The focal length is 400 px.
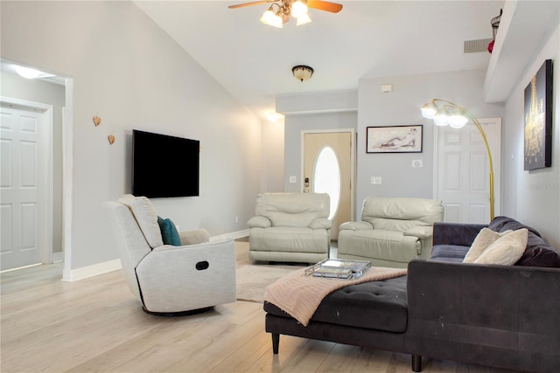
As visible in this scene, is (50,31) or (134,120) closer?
(50,31)

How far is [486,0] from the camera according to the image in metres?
4.26

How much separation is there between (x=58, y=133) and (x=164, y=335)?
12.3ft

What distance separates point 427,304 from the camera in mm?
2055

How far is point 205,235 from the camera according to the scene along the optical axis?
382 cm

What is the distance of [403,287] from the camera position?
2406 millimetres

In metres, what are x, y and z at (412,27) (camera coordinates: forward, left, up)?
(4.92, -1.61, 1.94)

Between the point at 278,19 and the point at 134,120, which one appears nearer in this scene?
the point at 278,19

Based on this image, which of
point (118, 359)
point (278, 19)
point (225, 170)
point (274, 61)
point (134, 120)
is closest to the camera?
point (118, 359)

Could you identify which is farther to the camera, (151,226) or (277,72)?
(277,72)

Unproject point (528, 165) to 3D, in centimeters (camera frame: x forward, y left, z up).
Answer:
(349, -214, 18)

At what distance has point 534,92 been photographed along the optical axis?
321 centimetres

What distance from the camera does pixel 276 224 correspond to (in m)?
5.28

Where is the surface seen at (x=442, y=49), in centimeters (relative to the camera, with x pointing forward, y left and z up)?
(529, -212, 180)

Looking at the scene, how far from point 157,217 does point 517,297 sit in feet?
8.50

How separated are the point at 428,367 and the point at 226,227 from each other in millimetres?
5270

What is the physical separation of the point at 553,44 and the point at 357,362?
2.49 meters

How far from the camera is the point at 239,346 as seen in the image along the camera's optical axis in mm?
2500

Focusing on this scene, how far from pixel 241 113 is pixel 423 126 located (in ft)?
10.9

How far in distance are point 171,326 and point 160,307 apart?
18 cm

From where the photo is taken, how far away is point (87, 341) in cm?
257

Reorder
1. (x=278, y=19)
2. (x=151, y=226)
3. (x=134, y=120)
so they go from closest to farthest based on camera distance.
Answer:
(x=151, y=226)
(x=278, y=19)
(x=134, y=120)

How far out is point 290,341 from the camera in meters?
2.57
